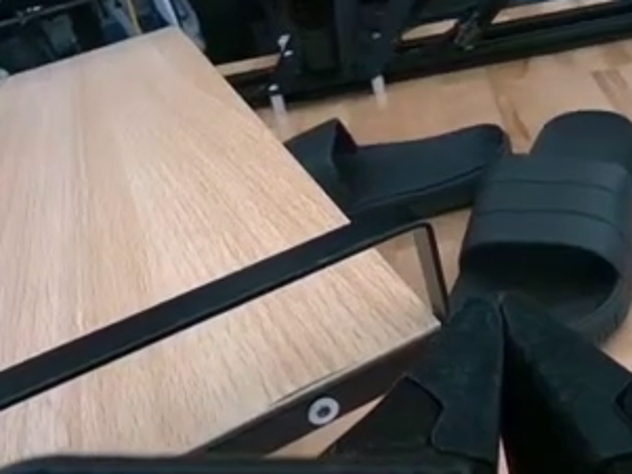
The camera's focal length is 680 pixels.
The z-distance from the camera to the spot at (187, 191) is 27 cm.
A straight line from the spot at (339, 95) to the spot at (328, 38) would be 6 cm long.
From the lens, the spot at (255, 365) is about 17 cm away.
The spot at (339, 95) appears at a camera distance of 75 cm.
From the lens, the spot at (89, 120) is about 38 cm away.
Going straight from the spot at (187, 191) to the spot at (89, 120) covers 13 cm.
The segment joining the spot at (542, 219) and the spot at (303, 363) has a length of 24 cm.
